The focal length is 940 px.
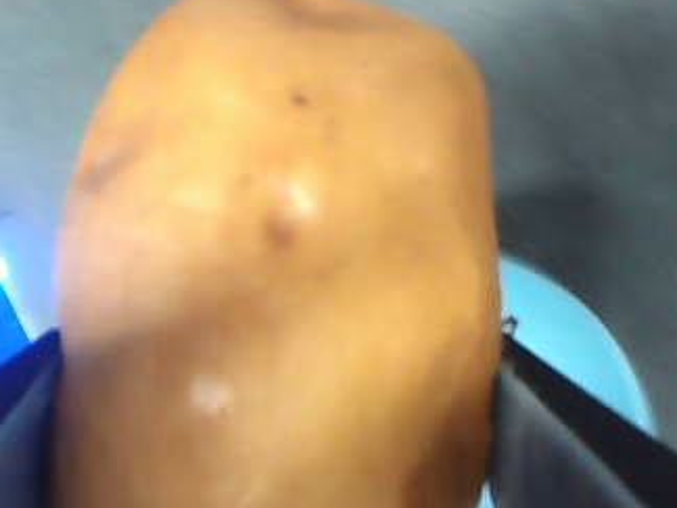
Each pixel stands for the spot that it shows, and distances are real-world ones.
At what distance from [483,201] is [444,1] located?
0.176 meters

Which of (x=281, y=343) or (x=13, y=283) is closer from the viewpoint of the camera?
(x=281, y=343)

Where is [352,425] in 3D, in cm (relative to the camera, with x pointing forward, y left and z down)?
(11.3, -0.2, 2.0)

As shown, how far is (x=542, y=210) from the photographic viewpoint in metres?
0.302

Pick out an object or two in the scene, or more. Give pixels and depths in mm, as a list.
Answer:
- blue bowl (581, 381): 131 mm
- potato (278, 299): 109 mm

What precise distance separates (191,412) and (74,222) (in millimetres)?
31

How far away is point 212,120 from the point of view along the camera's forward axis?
0.368 ft

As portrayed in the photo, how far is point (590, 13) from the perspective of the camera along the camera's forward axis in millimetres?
290

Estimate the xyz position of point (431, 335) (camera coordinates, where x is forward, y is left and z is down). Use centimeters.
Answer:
(11.8, -1.1, 1.0)

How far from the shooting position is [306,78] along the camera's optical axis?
11.5cm

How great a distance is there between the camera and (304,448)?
0.364ft

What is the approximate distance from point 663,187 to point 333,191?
0.712 feet

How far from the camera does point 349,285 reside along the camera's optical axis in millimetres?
112

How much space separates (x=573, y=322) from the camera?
10.20 inches

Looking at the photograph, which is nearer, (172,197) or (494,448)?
(172,197)

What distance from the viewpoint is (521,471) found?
0.129 meters

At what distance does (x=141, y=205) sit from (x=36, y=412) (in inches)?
1.20

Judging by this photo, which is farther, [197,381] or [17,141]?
[17,141]
